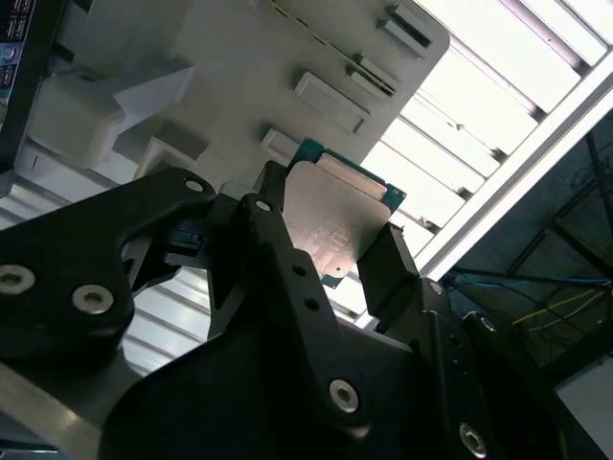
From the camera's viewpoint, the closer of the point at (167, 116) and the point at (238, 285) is the point at (238, 285).
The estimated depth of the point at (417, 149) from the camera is 30 cm.
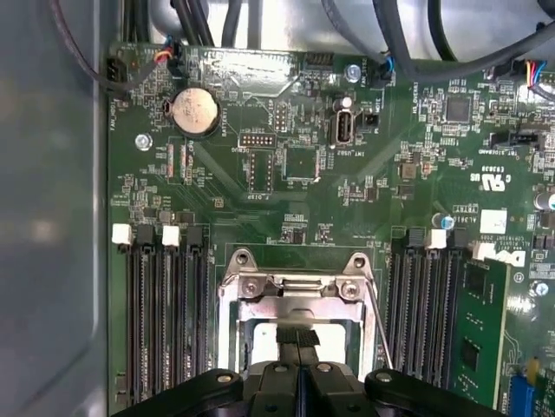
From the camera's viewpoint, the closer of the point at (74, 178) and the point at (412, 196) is the point at (74, 178).
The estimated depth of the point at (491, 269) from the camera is 15 cm.
